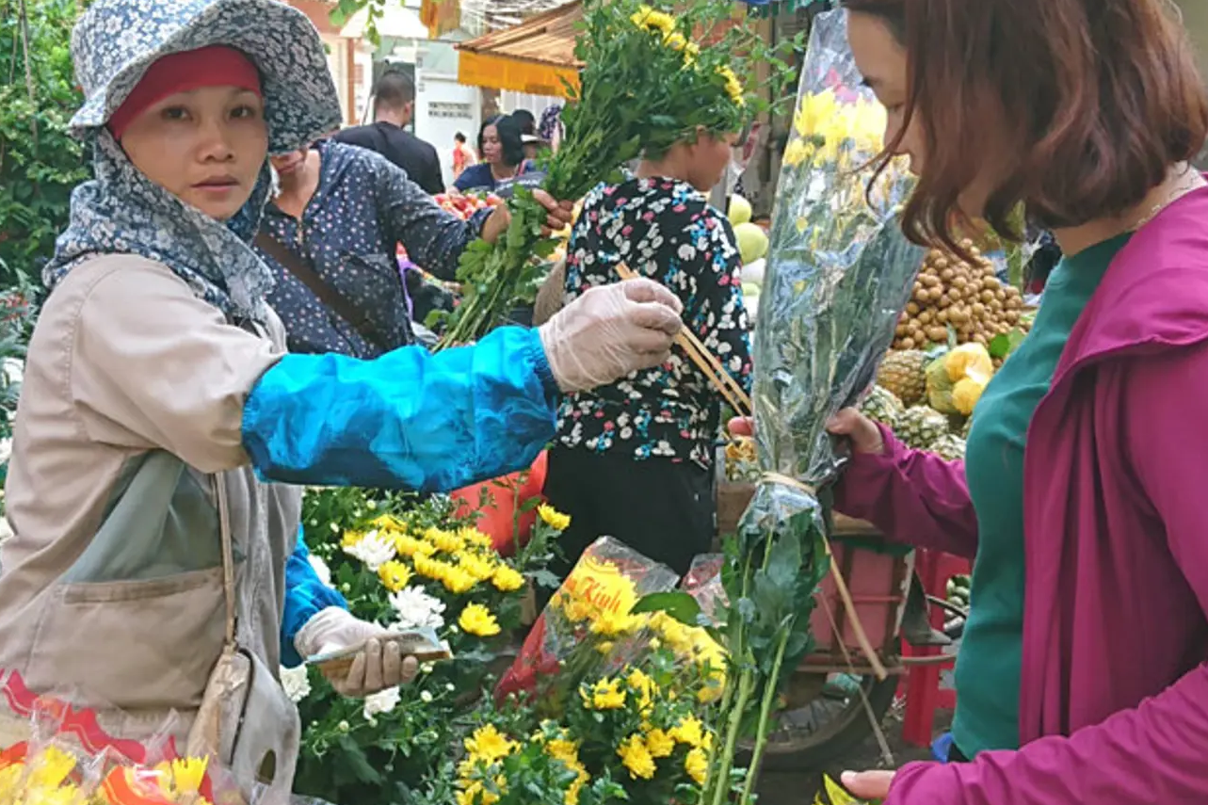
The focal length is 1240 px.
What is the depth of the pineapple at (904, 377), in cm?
419.5
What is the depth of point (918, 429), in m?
3.752
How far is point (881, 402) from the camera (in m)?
3.820
